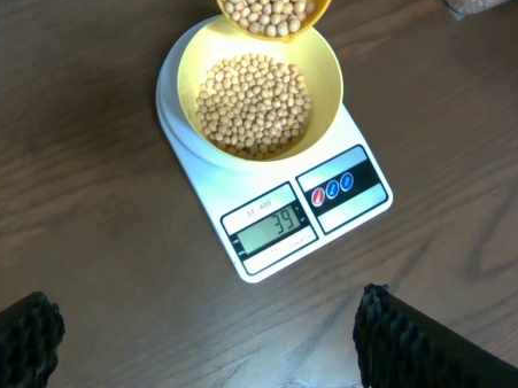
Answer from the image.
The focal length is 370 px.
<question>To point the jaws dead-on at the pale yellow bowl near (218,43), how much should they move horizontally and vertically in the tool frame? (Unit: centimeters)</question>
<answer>Aligning the claw with the pale yellow bowl near (218,43) in the gripper's own frame takes 0.7 centimeters right and 4.2 centimeters up.</answer>
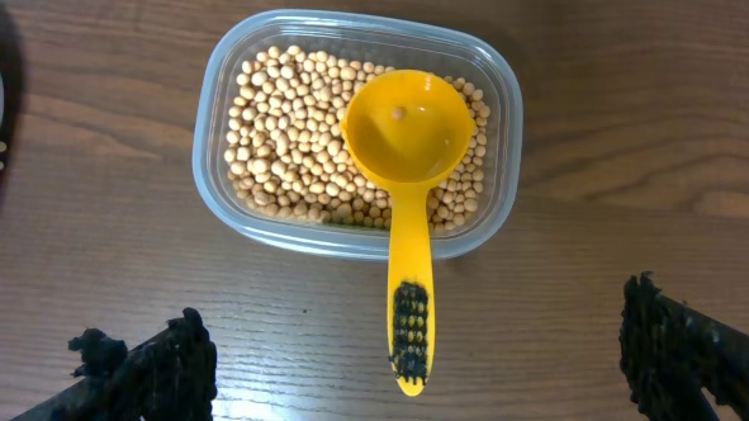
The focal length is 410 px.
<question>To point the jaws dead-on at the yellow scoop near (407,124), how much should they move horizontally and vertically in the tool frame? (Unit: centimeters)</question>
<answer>Aligning the claw with the yellow scoop near (407,124) in the gripper's own frame takes 0.2 centimeters right and 0.8 centimeters up.</answer>
